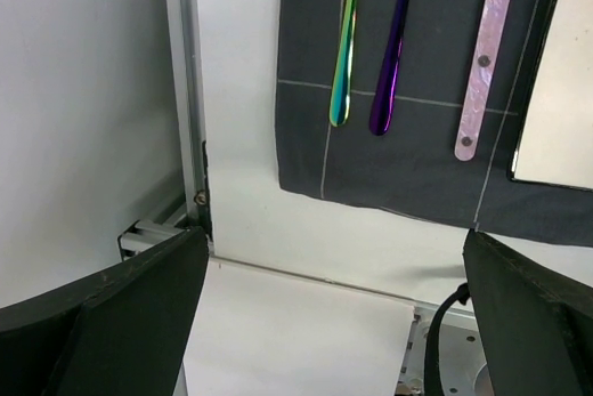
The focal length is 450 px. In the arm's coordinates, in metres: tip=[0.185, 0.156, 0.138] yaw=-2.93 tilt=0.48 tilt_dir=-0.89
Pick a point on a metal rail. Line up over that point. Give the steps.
Metal rail: pixel (185, 71)
Going straight down, the gripper lands at: (392, 121)
Error right in the picture: about -0.156 m
Error up in the picture: about 0.016 m
Picture right, in the arm's axes = (cos(yaw), sin(yaw)) = (cos(-2.93), sin(-2.93)) = (-0.978, -0.210)
Picture up, in the arm's axes = (-sin(yaw), cos(yaw)) = (0.210, -0.978)
Move = error right * picture right + error up * picture up = -0.156 * (-0.978, -0.210) + 0.016 * (0.210, -0.978) = (0.156, 0.017) m
Target = tip + move = (0.185, 0.156) + (0.156, 0.017) = (0.341, 0.173) m
Distance to move = sqrt(0.156^2 + 0.017^2) = 0.157 m
Lined up to begin with (within 0.02 m)? 0.157 >= 0.02, so no
